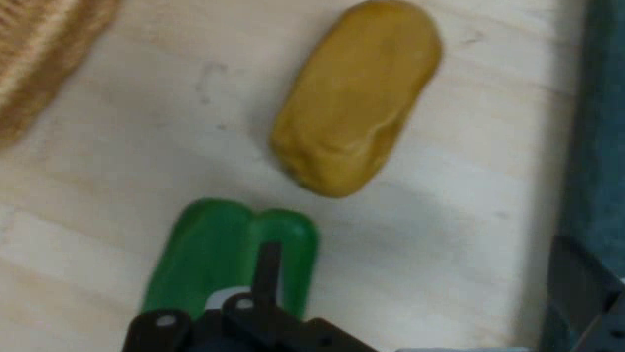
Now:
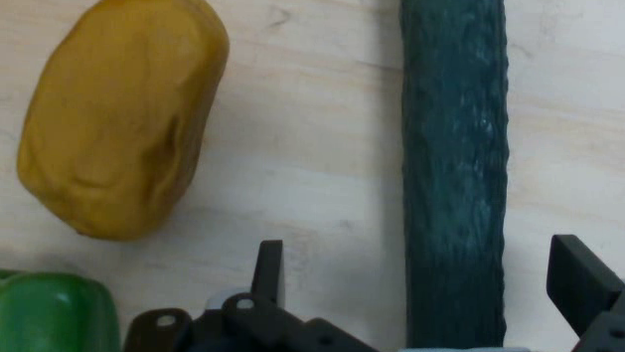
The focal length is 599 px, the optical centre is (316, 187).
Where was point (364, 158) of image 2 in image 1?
[526, 163]
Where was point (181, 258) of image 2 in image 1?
[365, 218]
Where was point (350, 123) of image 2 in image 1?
[518, 133]
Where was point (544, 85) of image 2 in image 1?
out of view
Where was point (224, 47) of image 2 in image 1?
[440, 55]
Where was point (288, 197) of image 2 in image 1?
[458, 185]
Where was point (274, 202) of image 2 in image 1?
[446, 187]
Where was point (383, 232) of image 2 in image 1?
[533, 226]
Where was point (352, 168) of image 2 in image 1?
[515, 170]
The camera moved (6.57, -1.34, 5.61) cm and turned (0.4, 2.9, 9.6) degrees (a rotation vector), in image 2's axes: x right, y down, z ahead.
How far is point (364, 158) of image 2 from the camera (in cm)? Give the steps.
Same point in image 1: (526, 163)
Lens distortion: small
With the camera's turn undone = (526, 163) rotated by (-0.4, -2.9, -9.6) degrees = (486, 136)
Shift in x = 486 - 364 = 122 px
Pixels from centre = 486 - 316 = 170 px
Depth = (focal length * move right - pixels from centre * move ahead) / shift = (599 * 6.57 - 170 * 5.61) / 122 = (3935.43 - 953.7) / 122 = 2981.73 / 122 = 24.4 cm
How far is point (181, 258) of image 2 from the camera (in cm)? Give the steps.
Same point in image 1: (365, 218)
Lens distortion: small
With the camera's turn undone = (365, 218) rotated by (-0.4, -2.9, -9.6) degrees = (340, 216)
Shift in x = 340 - 181 = 159 px
Pixels from centre = 340 - 316 = 24 px
Depth = (focal length * move right - pixels from centre * move ahead) / shift = (599 * 6.57 - 24 * 5.61) / 159 = (3935.43 - 134.64) / 159 = 3800.79 / 159 = 23.9 cm
